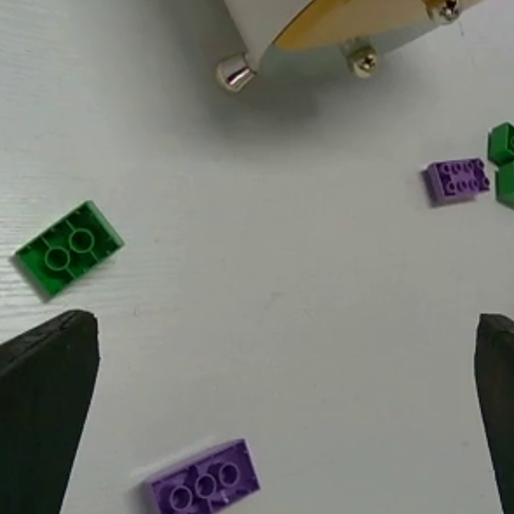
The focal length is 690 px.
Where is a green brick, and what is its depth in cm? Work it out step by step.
Pixel: (82, 239)
Edges: (31, 276), (108, 221)
Size in pixels = √((108 − 31)² + (276 − 221)²) = 95 px
Real size ≈ 5.1 cm
Depth = focal length × real size / size in pixels = 690 × 5.1 / 95 = 37.0 cm
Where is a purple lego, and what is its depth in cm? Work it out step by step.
Pixel: (213, 480)
Edges: (156, 509), (251, 462)
Size in pixels = √((251 − 156)² + (509 − 462)²) = 106 px
Real size ≈ 6.1 cm
Depth = focal length × real size / size in pixels = 690 × 6.1 / 106 = 39.7 cm
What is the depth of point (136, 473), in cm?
38.2
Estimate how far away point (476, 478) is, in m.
0.54
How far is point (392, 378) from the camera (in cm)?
51.0
